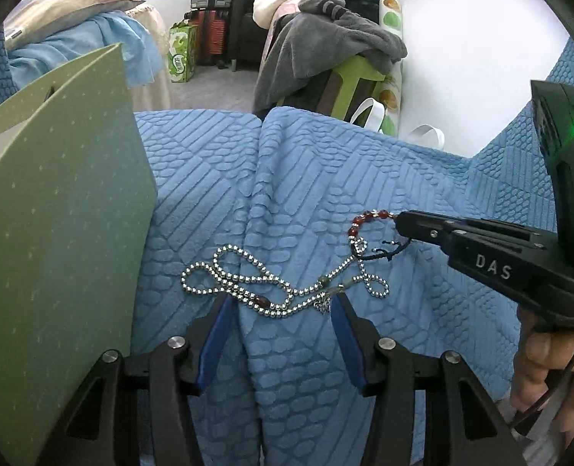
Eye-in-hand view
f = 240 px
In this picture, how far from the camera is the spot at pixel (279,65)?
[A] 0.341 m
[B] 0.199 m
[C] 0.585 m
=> C
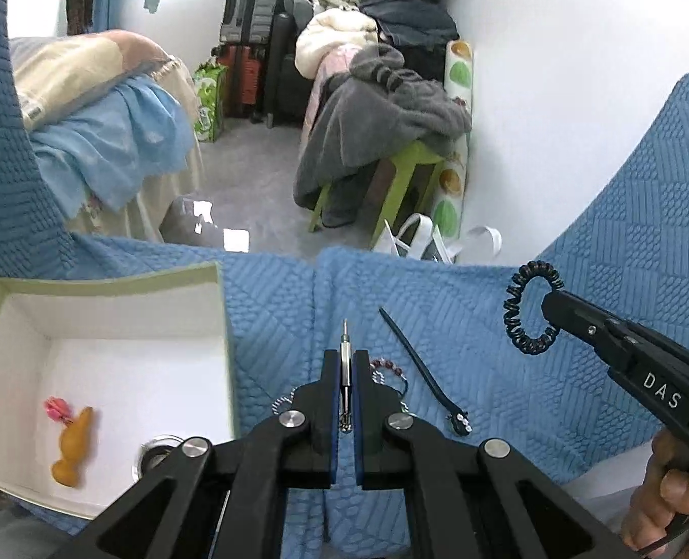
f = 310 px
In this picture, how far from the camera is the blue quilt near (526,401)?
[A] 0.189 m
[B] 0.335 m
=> B
